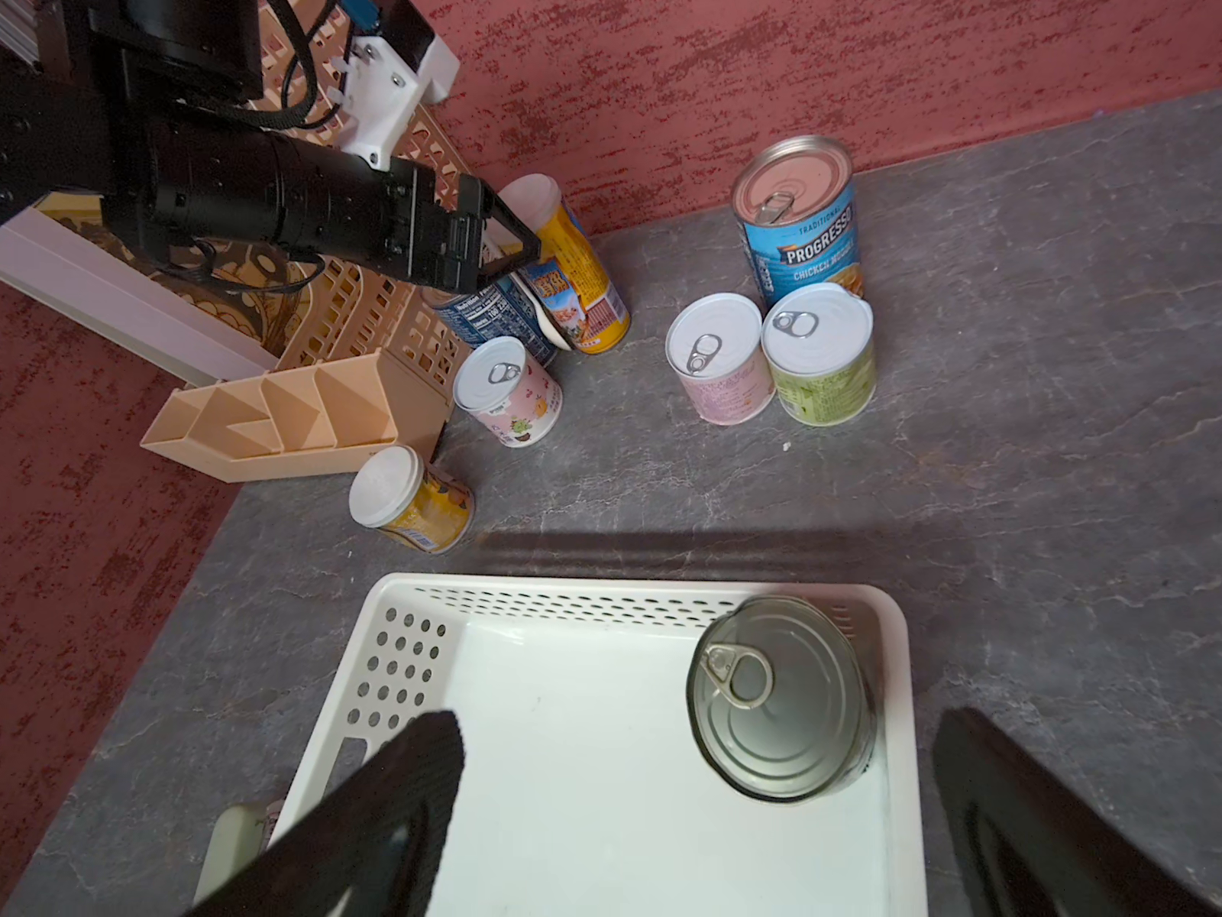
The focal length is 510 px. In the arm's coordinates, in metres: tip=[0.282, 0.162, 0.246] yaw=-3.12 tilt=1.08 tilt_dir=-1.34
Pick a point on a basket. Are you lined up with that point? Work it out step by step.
Basket: at (599, 823)
Spot straight below the gripper: (812, 777)
Gap right in the picture ≈ -0.148 m
Gap up in the picture ≈ -0.017 m
Picture right, in the arm's axes = (cos(yaw), sin(yaw)) = (cos(-3.12), sin(-3.12)) = (-1.000, -0.022)
Picture up, in the arm's axes = (-sin(yaw), cos(yaw)) = (0.022, -1.000)
Move = gap right · picture right + gap up · picture up = -0.148 · (-1.000, -0.022) + (-0.017) · (0.022, -1.000) = (0.148, 0.020) m
Target = tip + move = (0.282, 0.162) + (0.148, 0.020) = (0.430, 0.182) m
Length of the move = √(0.148² + 0.020²) = 0.149 m
Lined up (within 0.02 m)? 0.149 ≥ 0.02, so no
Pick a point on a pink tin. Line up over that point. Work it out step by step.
Pink tin: at (716, 354)
Spot straight below the gripper: (812, 777)
Gap right in the picture ≈ -0.047 m
Gap up in the picture ≈ 0.251 m
Picture right, in the arm's axes = (cos(yaw), sin(yaw)) = (cos(-3.12), sin(-3.12)) = (-1.000, -0.022)
Picture up, in the arm's axes = (-sin(yaw), cos(yaw)) = (0.022, -1.000)
Move = gap right · picture right + gap up · picture up = -0.047 · (-1.000, -0.022) + 0.251 · (0.022, -1.000) = (0.053, -0.250) m
Target = tip + move = (0.282, 0.162) + (0.053, -0.250) = (0.335, -0.088) m
Length of the move = √(0.053² + (-0.250)²) = 0.256 m
Already lined up (within 0.02 m)? 0.256 ≥ 0.02, so no
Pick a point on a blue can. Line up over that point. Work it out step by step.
Blue can: at (792, 189)
Spot straight below the gripper: (812, 777)
Gap right in the picture ≈ 0.028 m (measured parallel to the ground, though from here the point appears left of the landing spot)
Gap up in the picture ≈ 0.329 m
Picture right, in the arm's axes = (cos(yaw), sin(yaw)) = (cos(-3.12), sin(-3.12)) = (-1.000, -0.022)
Picture up, in the arm's axes = (-sin(yaw), cos(yaw)) = (0.022, -1.000)
Move = gap right · picture right + gap up · picture up = 0.028 · (-1.000, -0.022) + 0.329 · (0.022, -1.000) = (-0.021, -0.330) m
Target = tip + move = (0.282, 0.162) + (-0.021, -0.330) = (0.261, -0.168) m
Length of the move = √((-0.021)² + (-0.330)²) = 0.331 m
Already lined up (within 0.02 m)? 0.331 ≥ 0.02, so no
